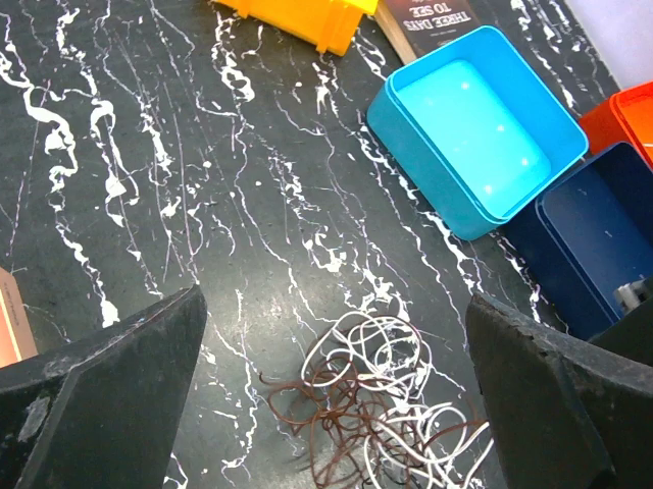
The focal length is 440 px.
The spot at pixel column 50, row 119 sits 37.8 cm from the camera.
The scene depth at the spot at pixel column 312, row 309 is 39.1 cm.
Between the spot at pixel column 385, row 431 and the spot at pixel column 648, row 232, the greater distance from the camera belongs to the spot at pixel column 648, row 232.
